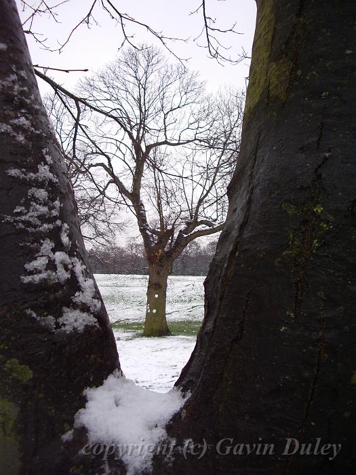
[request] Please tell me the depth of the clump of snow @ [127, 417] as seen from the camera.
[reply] It's roughly 0.852m from the lens.
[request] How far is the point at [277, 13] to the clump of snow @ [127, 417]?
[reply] 0.948m or so.
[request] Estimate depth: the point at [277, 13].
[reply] About 0.853m from the camera.
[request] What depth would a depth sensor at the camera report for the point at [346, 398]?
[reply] Somewhere near 0.799m.
